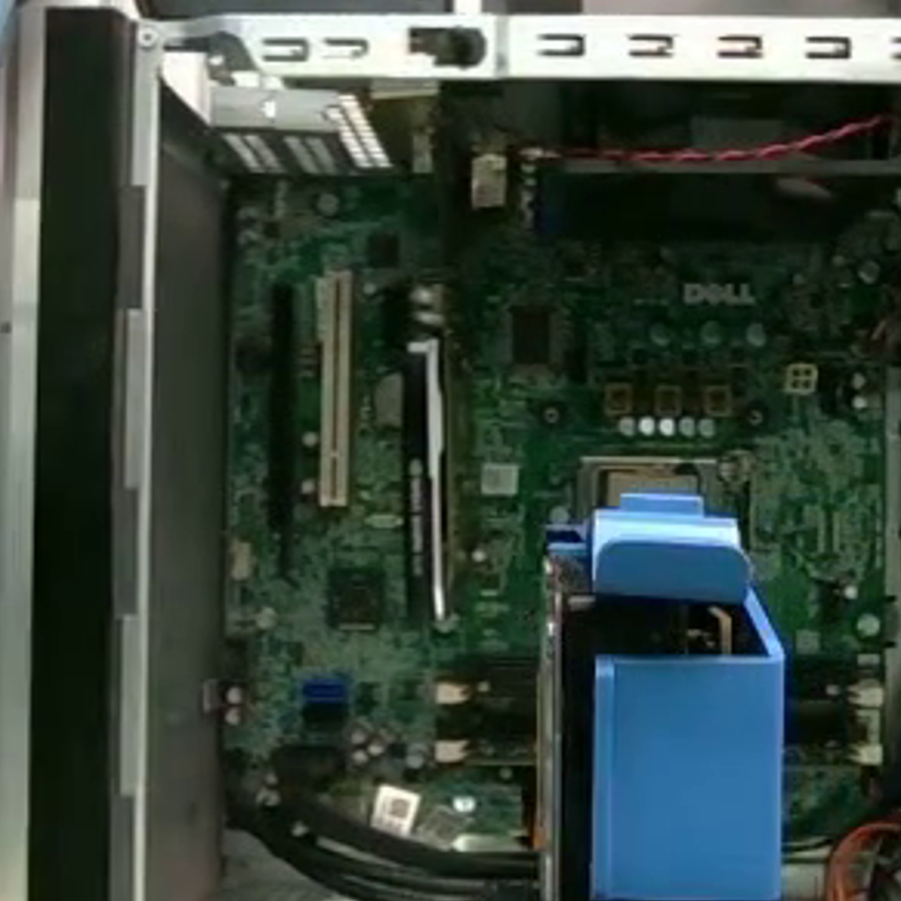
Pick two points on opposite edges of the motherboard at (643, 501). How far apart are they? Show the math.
Physical span ≈ 24.1 cm
Edge pixels: (231, 495), (882, 506)
Apparent span = √((882 - 231)² + (506 - 495)²) = 651 px
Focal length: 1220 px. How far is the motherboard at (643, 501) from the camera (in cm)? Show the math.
Depth = focal length · physical span / apparent span = 1220 · 24.1 / 651 = 45.2 cm
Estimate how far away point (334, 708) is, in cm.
44.2
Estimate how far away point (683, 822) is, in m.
0.124
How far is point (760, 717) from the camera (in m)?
0.125
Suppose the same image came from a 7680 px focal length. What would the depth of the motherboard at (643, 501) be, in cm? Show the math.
Depth = focal length · physical span / apparent span = 7680 · 24.1 / 651 = 284.3 cm
